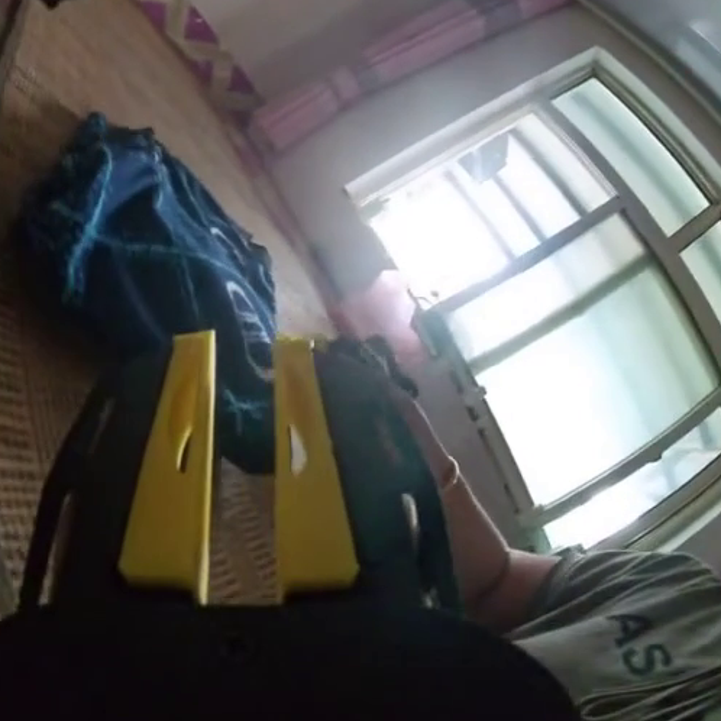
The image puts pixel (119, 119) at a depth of 0.50m.
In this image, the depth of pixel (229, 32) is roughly 1.75m.
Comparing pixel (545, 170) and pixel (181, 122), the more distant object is pixel (545, 170).
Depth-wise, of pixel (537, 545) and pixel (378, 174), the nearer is pixel (537, 545).
